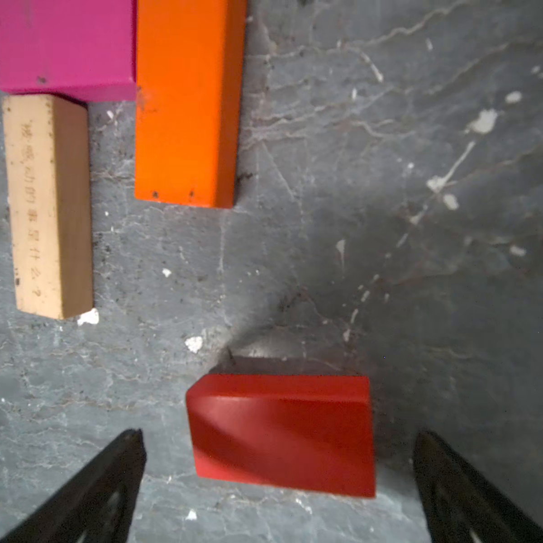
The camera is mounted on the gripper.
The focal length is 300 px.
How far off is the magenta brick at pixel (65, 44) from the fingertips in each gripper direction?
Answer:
Left by 7.1 centimeters, then up by 10.6 centimeters, then forward by 5.5 centimeters
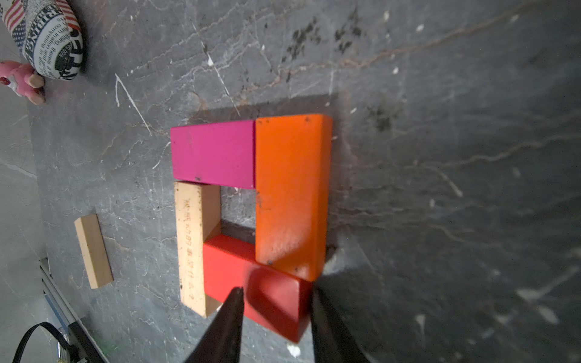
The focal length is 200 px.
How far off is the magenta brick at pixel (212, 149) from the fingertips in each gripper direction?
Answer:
Left by 3.4 centimeters, then up by 5.7 centimeters, then forward by 3.3 centimeters
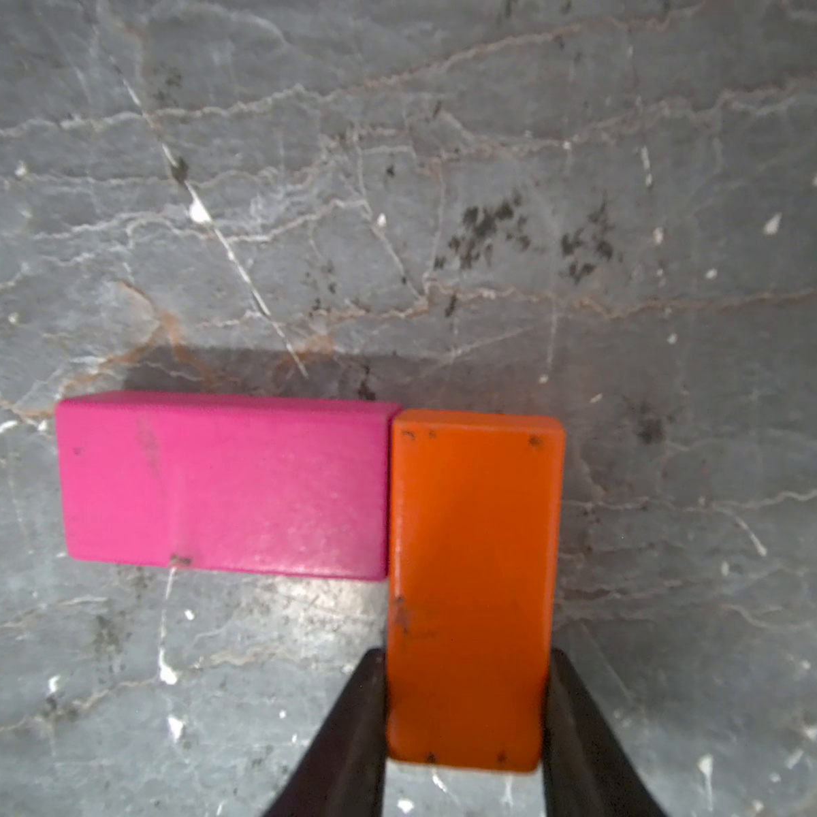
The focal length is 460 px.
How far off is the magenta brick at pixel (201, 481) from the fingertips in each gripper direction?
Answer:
Left by 4.8 centimeters, then up by 4.1 centimeters, then forward by 0.4 centimeters
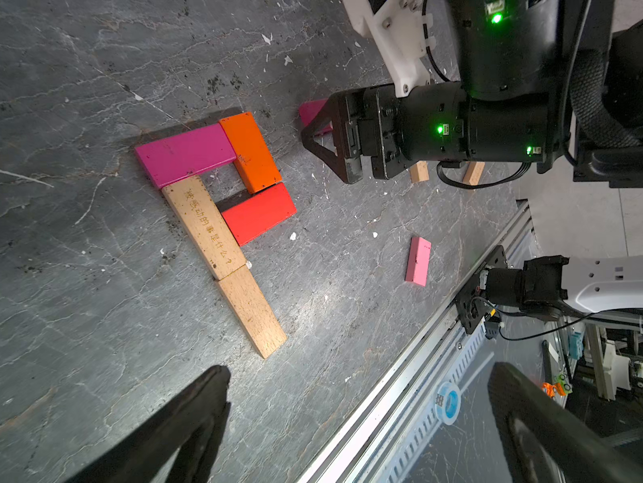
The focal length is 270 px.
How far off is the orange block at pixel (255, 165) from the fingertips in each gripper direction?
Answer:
Left by 9.1 centimeters, then up by 3.0 centimeters, then forward by 17.1 centimeters
